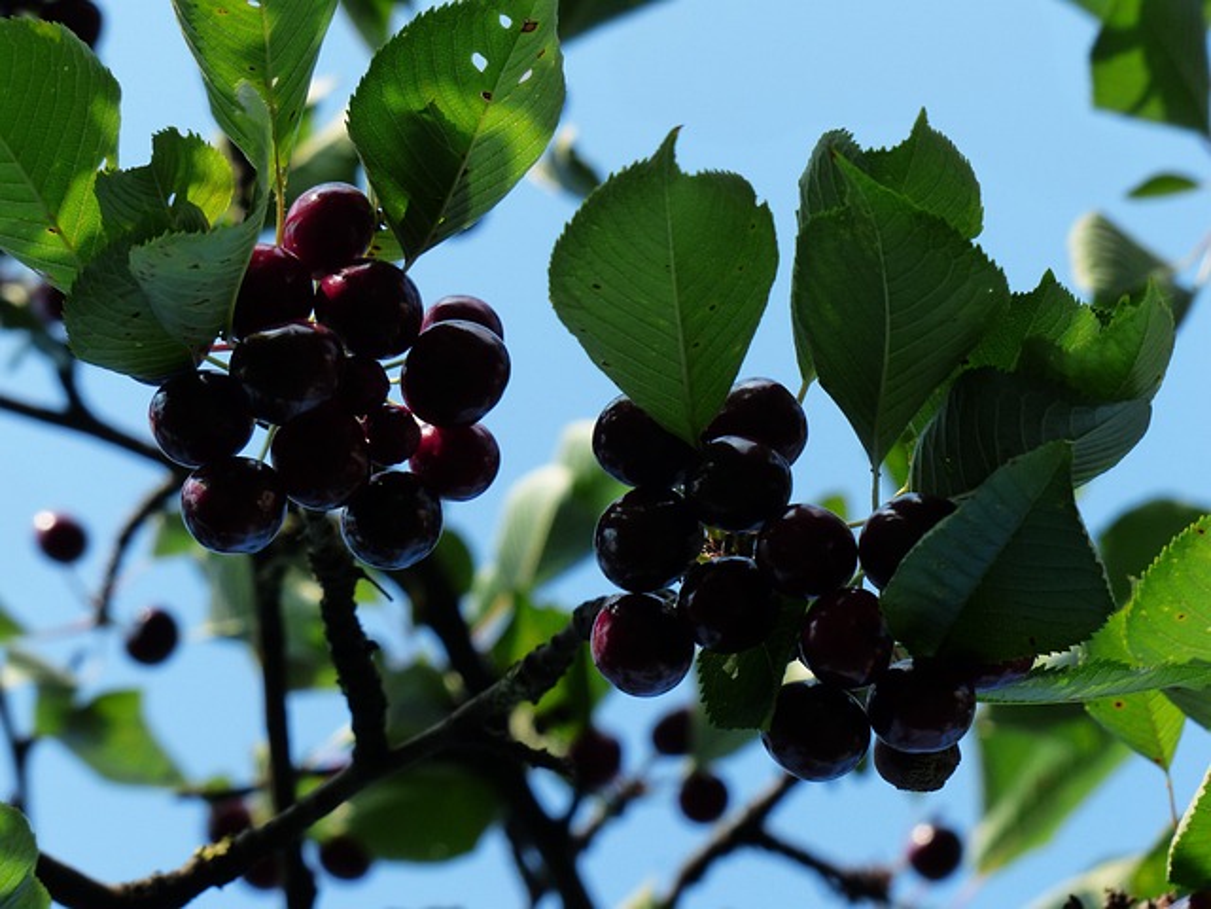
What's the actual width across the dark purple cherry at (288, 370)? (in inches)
0.8 in
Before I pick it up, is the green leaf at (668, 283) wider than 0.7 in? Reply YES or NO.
YES
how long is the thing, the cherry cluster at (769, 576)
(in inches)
3.7 in
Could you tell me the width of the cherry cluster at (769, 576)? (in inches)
2.4 in
